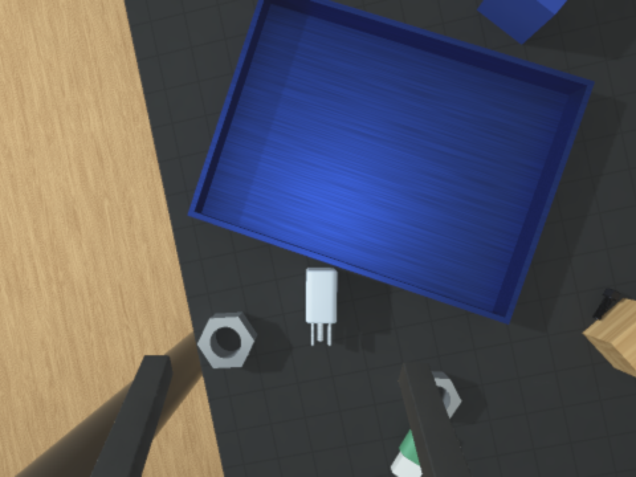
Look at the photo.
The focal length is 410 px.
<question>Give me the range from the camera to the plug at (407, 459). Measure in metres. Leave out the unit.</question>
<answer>0.324</answer>
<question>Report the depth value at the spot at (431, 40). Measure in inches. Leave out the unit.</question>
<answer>12.4</answer>
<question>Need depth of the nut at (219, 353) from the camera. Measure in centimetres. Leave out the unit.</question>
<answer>32.2</answer>
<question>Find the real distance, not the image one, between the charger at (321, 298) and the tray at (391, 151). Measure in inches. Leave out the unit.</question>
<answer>5.1</answer>
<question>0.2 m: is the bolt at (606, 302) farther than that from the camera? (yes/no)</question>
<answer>yes</answer>
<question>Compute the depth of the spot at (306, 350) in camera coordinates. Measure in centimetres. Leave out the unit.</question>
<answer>33.6</answer>
